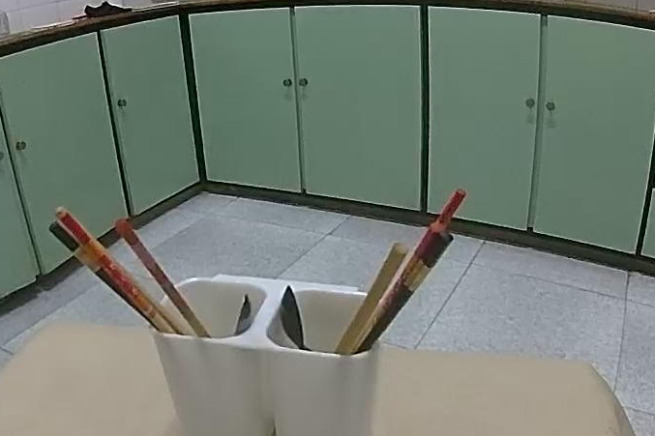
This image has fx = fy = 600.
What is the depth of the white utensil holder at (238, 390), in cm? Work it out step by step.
Physical size ≈ 14.1 cm
Edges: (162, 365), (376, 388)
Apparent size = √((376 - 162)² + (388 - 365)²) = 215 px
Depth = focal length × physical size / apparent size = 600 × 14.1 / 215 = 39.3 cm
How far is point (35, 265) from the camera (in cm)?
173.2
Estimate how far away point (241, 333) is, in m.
0.37
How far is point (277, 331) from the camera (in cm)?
37.8
